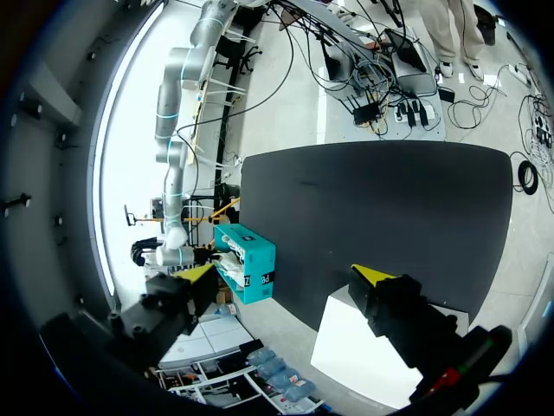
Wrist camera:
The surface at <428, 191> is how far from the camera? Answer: Roughly 32.7 cm
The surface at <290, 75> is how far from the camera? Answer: Roughly 185.5 cm
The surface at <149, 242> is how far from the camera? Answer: Roughly 224.4 cm
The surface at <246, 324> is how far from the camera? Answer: Roughly 279.0 cm
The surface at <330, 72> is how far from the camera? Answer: Roughly 94.7 cm
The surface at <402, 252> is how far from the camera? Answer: Roughly 37.9 cm
